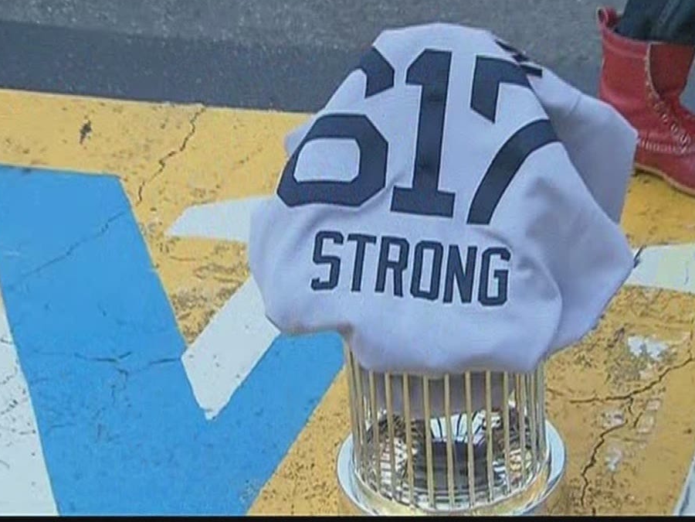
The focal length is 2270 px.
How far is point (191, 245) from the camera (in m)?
3.22
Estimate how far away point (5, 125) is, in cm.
358.1
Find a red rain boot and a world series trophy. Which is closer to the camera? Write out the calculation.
Red rain boot: pixel (667, 119), depth ~ 334.3 cm
World series trophy: pixel (449, 264), depth ~ 234.3 cm
Depths: 234.3 < 334.3
Closer to the camera: world series trophy
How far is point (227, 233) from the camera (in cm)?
325.2
